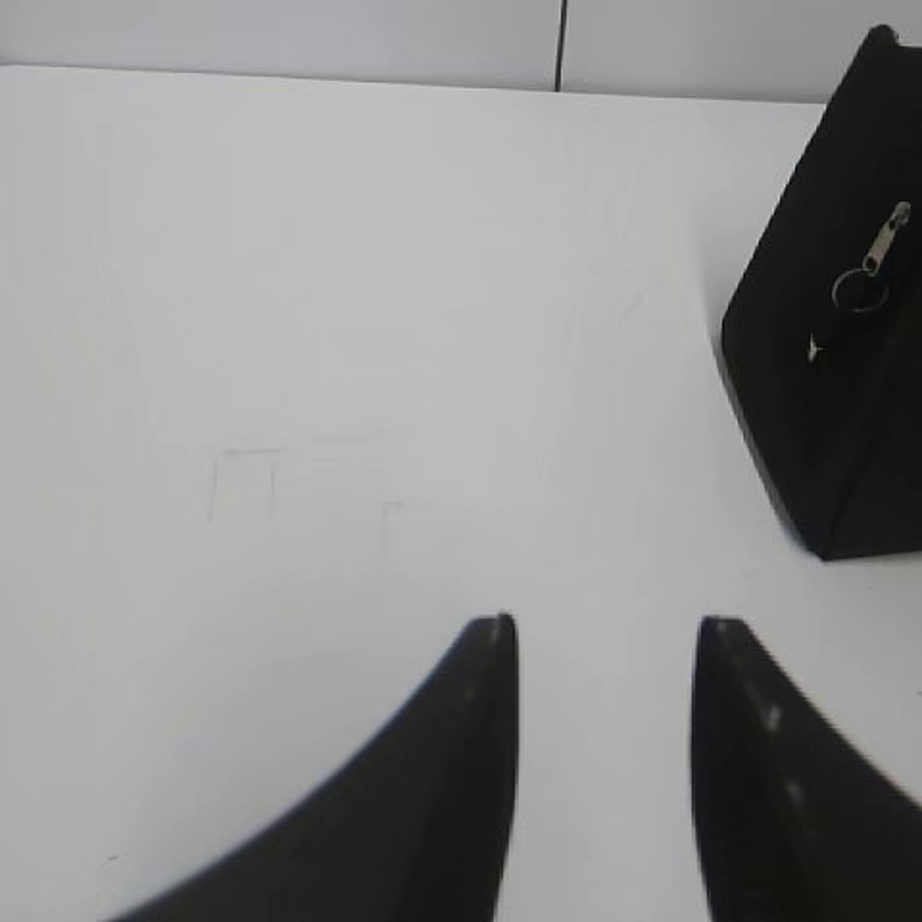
How far across, left or right, is the zipper at pixel <876, 260> from the jaws, in centimetres? Answer: Right: 10.5 cm
What is the distance between the camera and the zipper at pixel <876, 260>, in centimetres? Answer: 36.2 cm
